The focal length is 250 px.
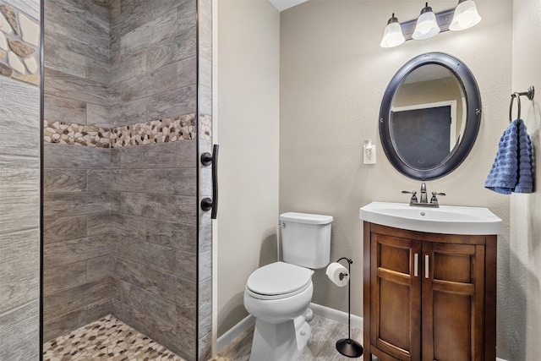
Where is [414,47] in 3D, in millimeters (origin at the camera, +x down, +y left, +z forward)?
(-882, -957, 1677)

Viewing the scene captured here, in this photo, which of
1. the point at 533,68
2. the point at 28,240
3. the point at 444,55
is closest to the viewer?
the point at 28,240

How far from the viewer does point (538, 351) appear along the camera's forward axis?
1084 mm

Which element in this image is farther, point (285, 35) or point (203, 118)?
point (285, 35)

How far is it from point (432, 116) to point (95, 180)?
7.94ft

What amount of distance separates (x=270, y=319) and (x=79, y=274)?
4.69 feet

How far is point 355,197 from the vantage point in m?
1.88

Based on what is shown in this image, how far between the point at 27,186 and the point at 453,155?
1956 mm

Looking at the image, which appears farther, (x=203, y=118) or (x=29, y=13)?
(x=203, y=118)

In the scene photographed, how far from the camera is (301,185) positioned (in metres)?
2.13

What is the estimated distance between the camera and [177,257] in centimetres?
152

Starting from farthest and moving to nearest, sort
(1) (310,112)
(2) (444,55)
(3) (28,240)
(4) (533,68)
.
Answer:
(1) (310,112) → (2) (444,55) → (4) (533,68) → (3) (28,240)

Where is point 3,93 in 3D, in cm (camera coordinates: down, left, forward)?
(-18, 56, 53)

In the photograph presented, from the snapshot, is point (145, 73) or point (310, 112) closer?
point (145, 73)

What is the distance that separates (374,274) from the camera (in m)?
1.39

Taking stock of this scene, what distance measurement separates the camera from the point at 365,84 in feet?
6.02

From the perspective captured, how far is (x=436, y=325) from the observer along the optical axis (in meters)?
1.21

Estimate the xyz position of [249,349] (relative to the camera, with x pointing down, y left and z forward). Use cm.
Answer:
(111, 14, 166)

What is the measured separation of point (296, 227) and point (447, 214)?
3.11ft

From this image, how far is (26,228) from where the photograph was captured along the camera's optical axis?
22.1 inches

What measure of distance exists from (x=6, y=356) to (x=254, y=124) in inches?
66.0

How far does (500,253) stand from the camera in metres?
1.45

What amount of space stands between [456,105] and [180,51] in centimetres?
171
